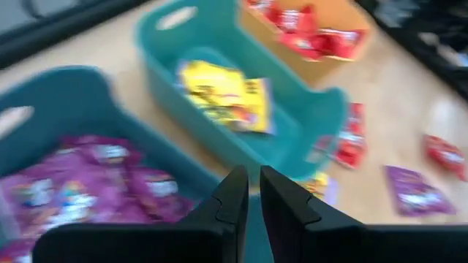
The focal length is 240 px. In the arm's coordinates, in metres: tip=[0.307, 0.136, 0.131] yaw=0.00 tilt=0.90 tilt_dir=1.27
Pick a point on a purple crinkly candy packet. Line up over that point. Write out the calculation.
Purple crinkly candy packet: at (153, 186)
Where the gripper would land: (196, 219)
Error right in the image ≈ -0.043 m
Error up in the image ≈ 0.019 m
Image right, in the arm's axes = (cos(yaw), sin(yaw)) = (cos(0.00), sin(0.00)) = (1.000, 0.000)
Image up, in the arm's axes = (-sin(yaw), cos(yaw)) = (0.000, 1.000)
Move = error right × image right + error up × image up = -0.043 × (1.000, 0.000) + 0.019 × (0.000, 1.000) = (-0.043, 0.019) m
Target = tip + move = (0.307, 0.136) + (-0.043, 0.019) = (0.264, 0.155) m
Distance to move = √((-0.043)² + 0.019²) = 0.047 m
Already lined up (within 0.02 m)? 0.047 ≥ 0.02, so no
